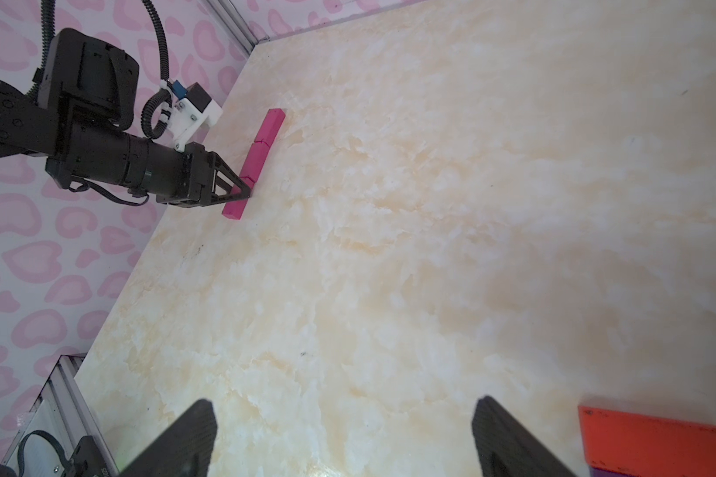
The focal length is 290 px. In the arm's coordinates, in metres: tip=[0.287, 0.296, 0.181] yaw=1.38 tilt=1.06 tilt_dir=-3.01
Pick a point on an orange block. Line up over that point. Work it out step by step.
Orange block: pixel (660, 450)
Where the gripper would land: (448, 421)
Offset right in the image ≈ 0.113 m
Offset up in the image ≈ -0.014 m
Image right, in the arm's axes = (cos(yaw), sin(yaw)) = (cos(1.38), sin(1.38)) = (0.190, 0.982)
Image up, in the arm's axes = (-sin(yaw), cos(yaw)) = (-0.982, 0.190)
Move = offset right · image right + offset up · image up = 0.113 · (0.190, 0.982) + (-0.014) · (-0.982, 0.190) = (0.035, 0.108) m
Goal = tip + move = (0.287, 0.296) + (0.035, 0.108) = (0.322, 0.404) m
Distance to move = √(0.035² + 0.108²) = 0.114 m
Already lined up (within 0.02 m)? 0.114 ≥ 0.02, so no
